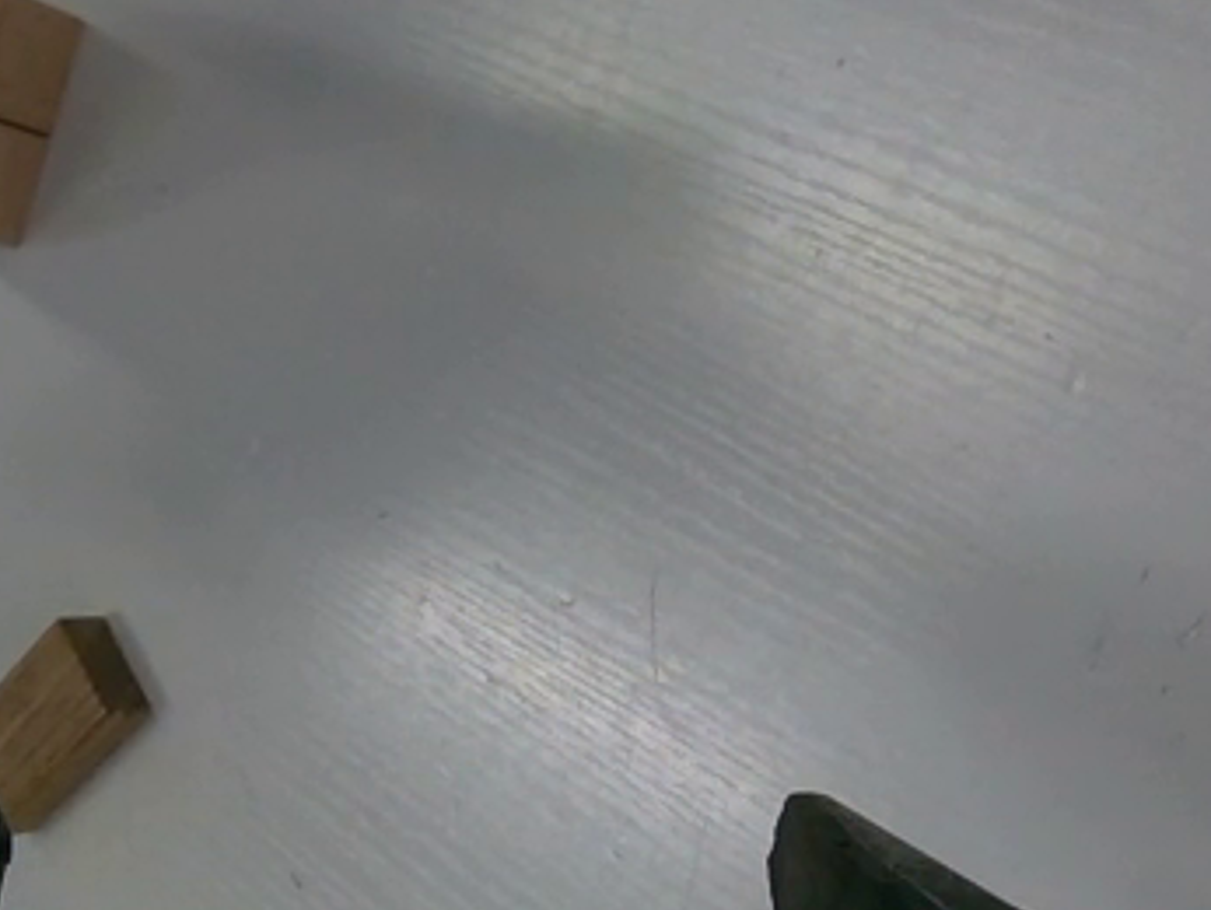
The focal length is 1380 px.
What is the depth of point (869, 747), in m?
0.24
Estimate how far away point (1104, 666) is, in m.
0.22
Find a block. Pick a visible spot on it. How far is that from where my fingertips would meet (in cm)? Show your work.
Where the fingertips would meet: pixel (382, 818), depth: about 14.9 cm
Block: pixel (71, 705), depth: about 33.5 cm
Forward = object depth - fingertip depth = 33.5 - 14.9 = 18.6 cm
Right of the fingertips: about -8.2 cm
Down from the fingertips: about -0.4 cm
Straight-line distance = sqrt(forward^2 + right^2 + down^2) = sqrt(18.6^2 + (-8.2)^2 + (-0.4)^2) = 20.3 cm
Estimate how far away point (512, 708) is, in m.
0.28
